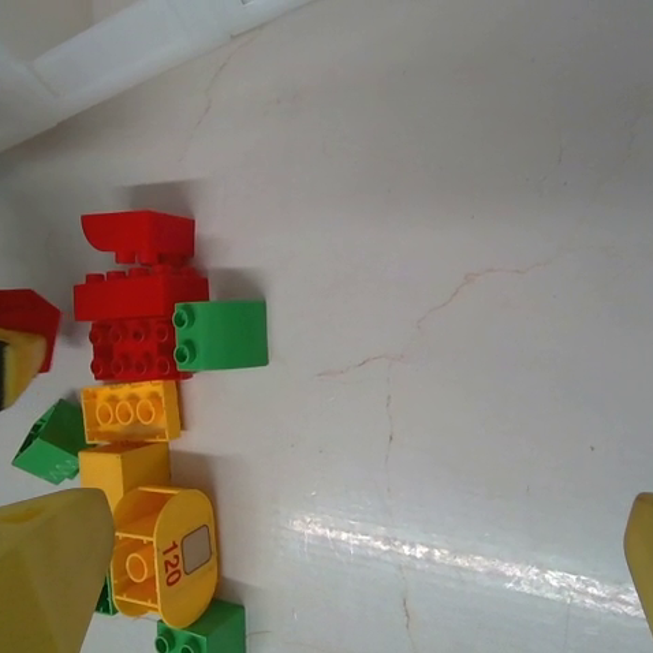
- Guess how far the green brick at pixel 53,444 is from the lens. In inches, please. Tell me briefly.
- The distance between the lens and the green brick at pixel 53,444 is 11.6 inches.
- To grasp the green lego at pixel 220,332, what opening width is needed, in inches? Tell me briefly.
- In reality, the green lego at pixel 220,332 is 1.6 inches wide.
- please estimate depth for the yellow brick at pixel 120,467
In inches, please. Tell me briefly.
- The yellow brick at pixel 120,467 sits 10.4 inches from the camera.
